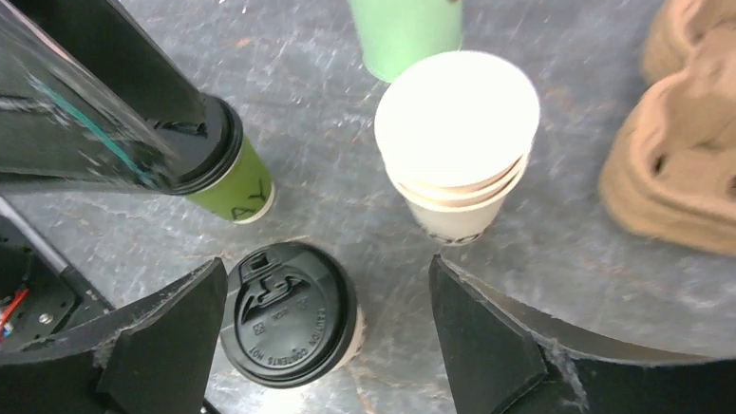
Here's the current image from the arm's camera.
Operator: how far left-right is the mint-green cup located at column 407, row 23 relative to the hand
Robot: 6.8 cm to the right.
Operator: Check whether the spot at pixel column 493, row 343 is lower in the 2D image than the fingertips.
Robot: Yes.
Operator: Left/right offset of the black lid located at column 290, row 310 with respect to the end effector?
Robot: 2.3 cm to the left.
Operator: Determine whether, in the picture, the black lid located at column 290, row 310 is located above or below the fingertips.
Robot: Below.
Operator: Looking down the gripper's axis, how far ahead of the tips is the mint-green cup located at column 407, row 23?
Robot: 27.9 cm.
